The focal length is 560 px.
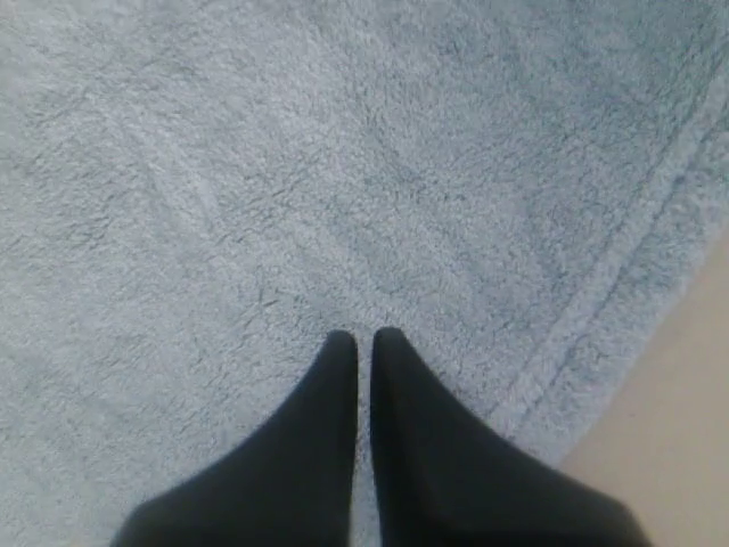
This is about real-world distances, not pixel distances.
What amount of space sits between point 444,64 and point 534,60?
0.084 feet

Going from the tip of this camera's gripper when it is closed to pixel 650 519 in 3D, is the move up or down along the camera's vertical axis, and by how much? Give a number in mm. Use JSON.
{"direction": "down", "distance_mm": 42}

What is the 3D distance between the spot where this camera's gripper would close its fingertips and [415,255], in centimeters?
5.9

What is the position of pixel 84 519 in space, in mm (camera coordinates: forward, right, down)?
(191, -94, 91)

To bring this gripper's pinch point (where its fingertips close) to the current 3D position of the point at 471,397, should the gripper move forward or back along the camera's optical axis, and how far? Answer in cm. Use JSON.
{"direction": "forward", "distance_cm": 4.6}

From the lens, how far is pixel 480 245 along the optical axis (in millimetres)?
165

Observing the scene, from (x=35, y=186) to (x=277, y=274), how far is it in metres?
0.089

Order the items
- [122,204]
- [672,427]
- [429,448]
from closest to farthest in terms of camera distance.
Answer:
[429,448] < [672,427] < [122,204]

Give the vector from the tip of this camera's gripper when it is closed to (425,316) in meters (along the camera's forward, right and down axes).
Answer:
(0.048, 0.017, -0.011)

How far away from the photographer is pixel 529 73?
164mm

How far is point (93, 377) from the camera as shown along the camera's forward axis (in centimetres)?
18.7

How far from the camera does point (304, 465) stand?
0.066 m

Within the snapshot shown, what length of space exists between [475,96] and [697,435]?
112 mm

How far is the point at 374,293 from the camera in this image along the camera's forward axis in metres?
0.171

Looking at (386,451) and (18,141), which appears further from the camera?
(18,141)

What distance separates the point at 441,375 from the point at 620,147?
8.3 centimetres

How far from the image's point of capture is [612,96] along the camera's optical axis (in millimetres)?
160

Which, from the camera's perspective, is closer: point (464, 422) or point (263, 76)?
point (464, 422)

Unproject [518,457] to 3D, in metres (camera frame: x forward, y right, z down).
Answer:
(0.069, 0.019, 0.026)

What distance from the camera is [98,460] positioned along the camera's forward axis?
0.190m

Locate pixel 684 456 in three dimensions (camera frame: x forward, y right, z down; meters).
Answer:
(0.154, 0.087, 0.057)

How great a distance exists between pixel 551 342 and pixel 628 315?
0.022 m

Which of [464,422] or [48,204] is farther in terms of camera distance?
[48,204]

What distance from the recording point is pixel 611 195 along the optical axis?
6.22 inches

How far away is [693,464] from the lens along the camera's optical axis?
15.3cm

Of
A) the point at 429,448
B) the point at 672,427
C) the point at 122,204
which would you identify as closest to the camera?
the point at 429,448
